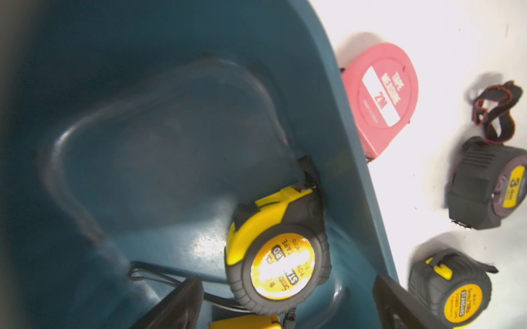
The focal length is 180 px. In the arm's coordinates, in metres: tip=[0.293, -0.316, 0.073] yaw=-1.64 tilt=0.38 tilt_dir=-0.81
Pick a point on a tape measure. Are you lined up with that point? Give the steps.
Tape measure: at (277, 248)
Where the gripper would land: (265, 250)
Error right in the image ~ 0.008 m
Error up in the image ~ 0.000 m
Image right, in the arm's axes = (cos(yaw), sin(yaw)) = (cos(-1.64), sin(-1.64)) = (-0.069, -0.998)
Image up, in the arm's axes = (-sin(yaw), cos(yaw)) = (0.998, -0.069)
Move = error right * image right + error up * image up = 0.008 * (-0.069, -0.998) + 0.000 * (0.998, -0.069) = (-0.001, -0.008) m
Target = tip + move = (0.293, -0.316) + (-0.001, -0.008) = (0.292, -0.324) m
Length of the move = sqrt((-0.001)**2 + (-0.008)**2) = 0.008 m
Lined up (within 0.02 m)? 0.008 < 0.02, so yes
